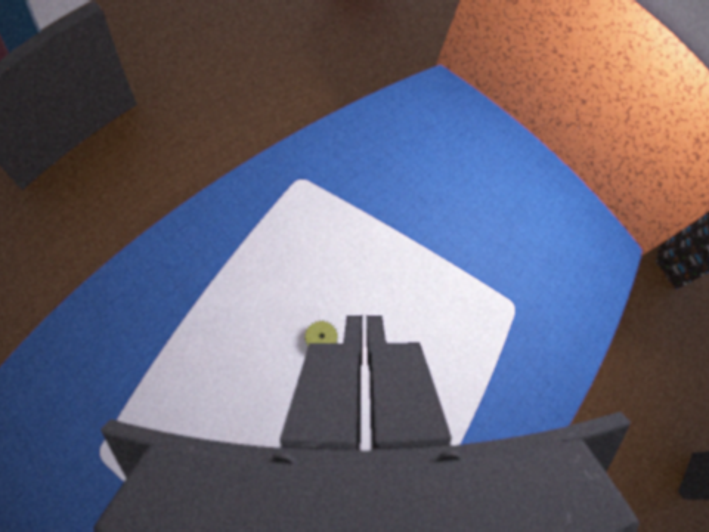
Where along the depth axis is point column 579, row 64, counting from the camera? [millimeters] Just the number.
492

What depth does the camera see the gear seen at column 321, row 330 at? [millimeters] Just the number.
431

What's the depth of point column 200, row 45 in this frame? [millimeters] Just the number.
1726

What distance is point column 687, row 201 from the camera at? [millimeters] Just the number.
457

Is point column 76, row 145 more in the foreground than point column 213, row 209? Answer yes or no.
no

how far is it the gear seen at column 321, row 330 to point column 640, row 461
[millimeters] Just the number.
1822

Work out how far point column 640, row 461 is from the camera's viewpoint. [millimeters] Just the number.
1043

